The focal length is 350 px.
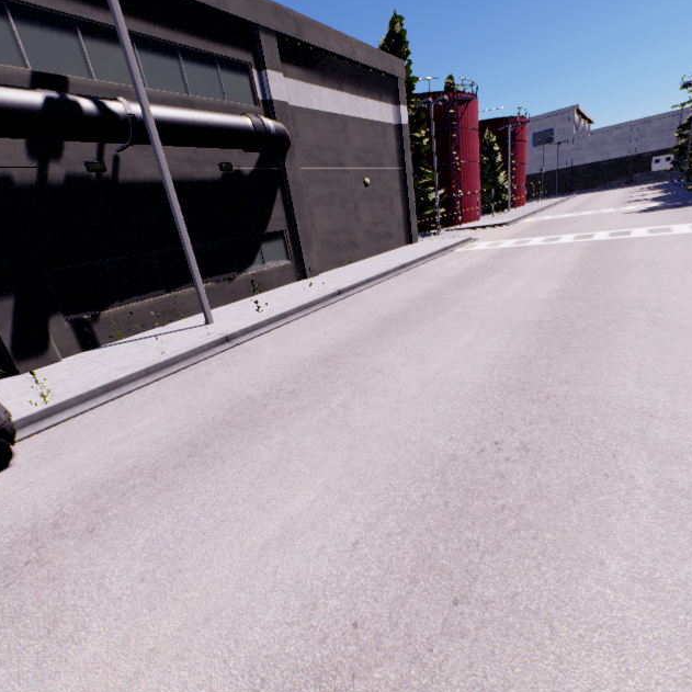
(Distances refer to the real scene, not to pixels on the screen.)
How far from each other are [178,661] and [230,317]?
1002 cm

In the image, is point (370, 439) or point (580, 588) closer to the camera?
point (580, 588)

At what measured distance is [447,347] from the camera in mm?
7012

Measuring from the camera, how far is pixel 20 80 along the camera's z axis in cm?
879

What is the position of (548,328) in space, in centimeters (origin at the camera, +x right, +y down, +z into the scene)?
(409, -35, 709)

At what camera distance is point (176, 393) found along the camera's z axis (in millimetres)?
7007

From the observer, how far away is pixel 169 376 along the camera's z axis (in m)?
7.97

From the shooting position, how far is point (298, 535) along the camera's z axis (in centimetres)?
330

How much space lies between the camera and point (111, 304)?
429 inches

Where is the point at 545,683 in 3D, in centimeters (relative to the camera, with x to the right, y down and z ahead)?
(116, 197, 205)

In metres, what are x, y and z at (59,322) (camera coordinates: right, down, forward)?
(-8.03, -0.64, 9.82)

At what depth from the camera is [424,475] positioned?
378 centimetres

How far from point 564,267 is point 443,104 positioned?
28.9 m

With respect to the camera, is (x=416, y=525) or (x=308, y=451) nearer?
(x=416, y=525)

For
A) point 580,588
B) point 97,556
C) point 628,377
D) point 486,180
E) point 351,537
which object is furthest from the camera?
point 486,180

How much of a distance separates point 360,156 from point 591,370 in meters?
18.4

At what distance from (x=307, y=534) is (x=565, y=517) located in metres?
2.30

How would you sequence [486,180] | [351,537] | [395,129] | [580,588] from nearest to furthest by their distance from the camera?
[580,588] → [351,537] → [395,129] → [486,180]

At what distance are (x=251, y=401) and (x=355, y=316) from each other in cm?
494

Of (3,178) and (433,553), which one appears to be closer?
(433,553)

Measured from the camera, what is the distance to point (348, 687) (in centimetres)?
218

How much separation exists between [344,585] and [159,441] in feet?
12.6

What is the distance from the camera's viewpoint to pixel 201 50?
12.3m
